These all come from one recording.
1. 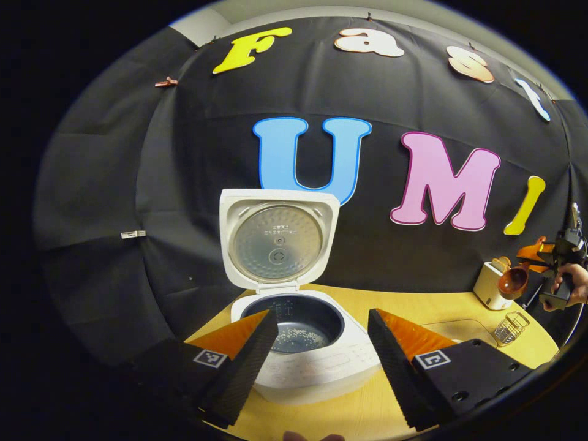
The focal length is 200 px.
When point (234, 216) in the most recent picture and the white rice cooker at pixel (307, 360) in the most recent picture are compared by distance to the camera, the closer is the white rice cooker at pixel (307, 360) in the most recent picture.
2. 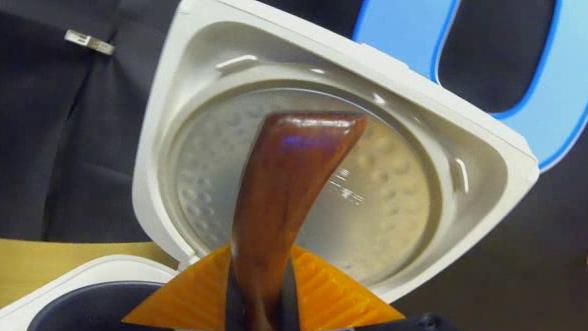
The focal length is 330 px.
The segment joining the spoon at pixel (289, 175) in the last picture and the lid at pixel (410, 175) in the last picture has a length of 8.9 cm.
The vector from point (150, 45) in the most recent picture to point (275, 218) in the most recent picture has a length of 42.2 cm.
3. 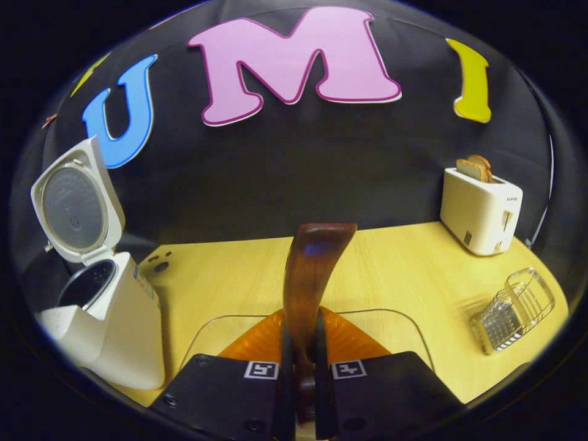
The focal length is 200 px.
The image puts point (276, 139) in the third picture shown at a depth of 31.7 cm.
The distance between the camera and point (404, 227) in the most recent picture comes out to 44.3 cm.
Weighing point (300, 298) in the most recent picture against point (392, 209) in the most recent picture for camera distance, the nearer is point (300, 298) in the most recent picture.
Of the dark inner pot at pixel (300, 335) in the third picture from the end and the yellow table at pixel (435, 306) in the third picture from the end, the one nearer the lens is the dark inner pot.
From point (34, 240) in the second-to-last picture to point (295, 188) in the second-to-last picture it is 99.7 cm.
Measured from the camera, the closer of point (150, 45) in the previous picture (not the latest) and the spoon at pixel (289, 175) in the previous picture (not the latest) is the spoon at pixel (289, 175) in the previous picture (not the latest).
